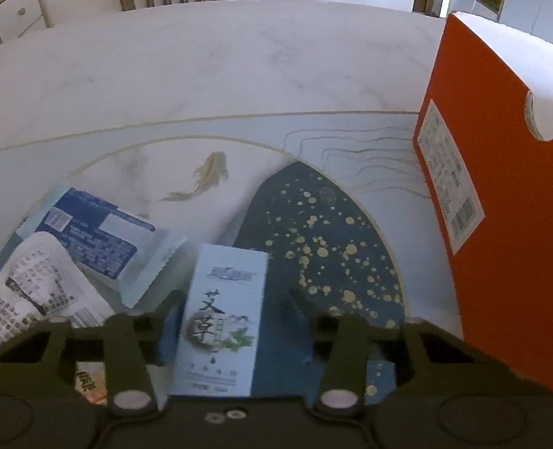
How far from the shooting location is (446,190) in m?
0.201

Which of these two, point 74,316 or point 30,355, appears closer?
point 30,355

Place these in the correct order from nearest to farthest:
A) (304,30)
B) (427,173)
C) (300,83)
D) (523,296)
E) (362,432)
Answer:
(362,432) → (523,296) → (427,173) → (300,83) → (304,30)

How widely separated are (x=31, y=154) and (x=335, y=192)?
24.0cm

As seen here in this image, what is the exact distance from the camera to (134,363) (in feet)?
0.217

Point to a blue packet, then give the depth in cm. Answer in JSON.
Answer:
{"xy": [94, 234], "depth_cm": 17.4}

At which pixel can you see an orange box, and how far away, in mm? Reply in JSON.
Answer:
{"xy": [494, 216], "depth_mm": 149}

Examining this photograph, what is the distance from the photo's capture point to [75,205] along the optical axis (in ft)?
0.611

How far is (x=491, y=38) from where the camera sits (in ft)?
0.512

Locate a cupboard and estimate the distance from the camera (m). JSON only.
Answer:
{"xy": [8, 12], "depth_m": 0.625}

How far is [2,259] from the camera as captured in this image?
175 mm

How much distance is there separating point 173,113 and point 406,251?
0.201 m

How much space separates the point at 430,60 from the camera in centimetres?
35.3

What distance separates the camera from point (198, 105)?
27.0cm

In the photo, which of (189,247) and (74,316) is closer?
(74,316)

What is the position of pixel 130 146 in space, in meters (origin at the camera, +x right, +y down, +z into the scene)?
(-0.107, -0.058, 0.239)

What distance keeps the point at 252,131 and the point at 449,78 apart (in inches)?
5.68

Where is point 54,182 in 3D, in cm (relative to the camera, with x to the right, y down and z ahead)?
(-15.9, -3.0, 21.5)

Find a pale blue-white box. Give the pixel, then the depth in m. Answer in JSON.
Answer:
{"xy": [221, 319], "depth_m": 0.125}

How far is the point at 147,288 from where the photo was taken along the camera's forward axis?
0.542 ft

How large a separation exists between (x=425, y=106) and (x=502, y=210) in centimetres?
11.2
